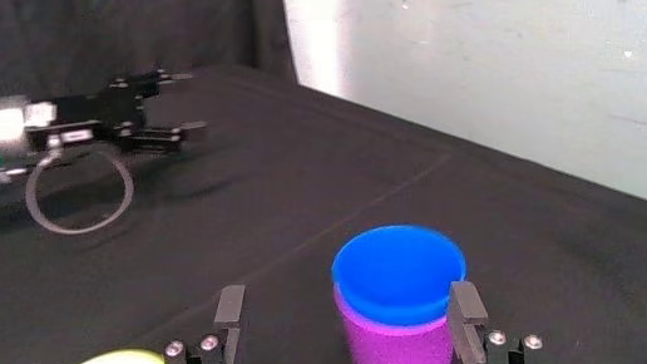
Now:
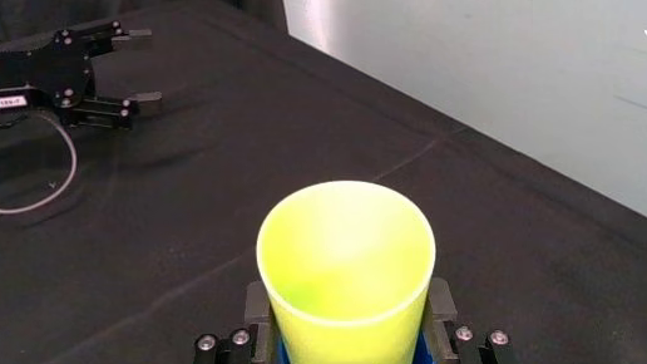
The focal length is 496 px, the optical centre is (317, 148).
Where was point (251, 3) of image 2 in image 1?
[265, 65]
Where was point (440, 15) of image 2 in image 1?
[440, 62]
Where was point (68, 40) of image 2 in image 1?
[122, 84]
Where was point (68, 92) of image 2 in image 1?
[126, 123]
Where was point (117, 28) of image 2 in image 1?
[162, 73]
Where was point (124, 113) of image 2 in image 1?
[174, 138]
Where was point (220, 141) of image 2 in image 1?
[252, 171]
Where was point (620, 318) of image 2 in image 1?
[629, 277]
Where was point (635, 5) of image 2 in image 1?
[612, 31]
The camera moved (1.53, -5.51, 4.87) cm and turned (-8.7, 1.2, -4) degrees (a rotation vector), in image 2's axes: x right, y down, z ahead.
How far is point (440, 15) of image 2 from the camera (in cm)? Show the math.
Match in image 1: (440, 62)
Lens distortion: small
Without the rotation = (440, 62) rotated by (8.7, -1.2, 4) degrees = (442, -9)
Parallax in y = -9 - 15 = -24 px
Pixels from centre = -9 - 148 = -157 px
Depth = (focal length * move down - pixels from centre * move ahead) / parallax = (496 * (-5.51) - (-157) * 4.87) / (-24) = (-2732.96 - (-764.59)) / (-24) = -1968.37 / (-24) = 82.0 cm
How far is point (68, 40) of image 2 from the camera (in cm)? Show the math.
Match in image 1: (122, 84)
Lens distortion: small
Without the rotation = (122, 84) rotated by (8.7, -1.2, 4) degrees = (111, -10)
Parallax in y = -10 - 40 = -50 px
Pixels from centre = -10 - 148 = -158 px
Depth = (focal length * move down - pixels from centre * move ahead) / parallax = (496 * (-5.51) - (-158) * 4.87) / (-50) = (-2732.96 - (-769.46)) / (-50) = -1963.5 / (-50) = 39.3 cm
